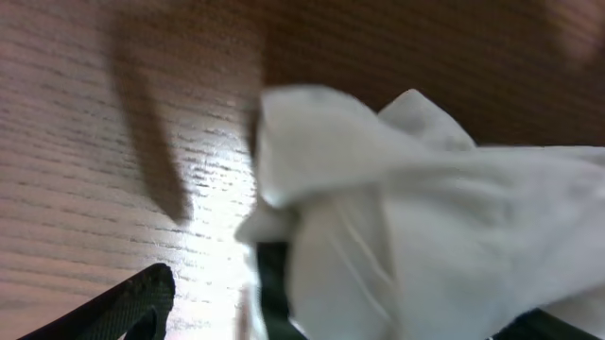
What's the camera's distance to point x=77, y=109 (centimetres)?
approx. 8.5 cm

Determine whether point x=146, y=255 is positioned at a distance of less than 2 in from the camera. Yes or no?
no

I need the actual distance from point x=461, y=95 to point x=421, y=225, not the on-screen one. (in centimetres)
approx. 4.6 cm

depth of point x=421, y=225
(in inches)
approx. 3.5 in

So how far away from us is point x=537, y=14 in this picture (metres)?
approx. 0.092 m

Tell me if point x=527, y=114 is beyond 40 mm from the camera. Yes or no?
yes

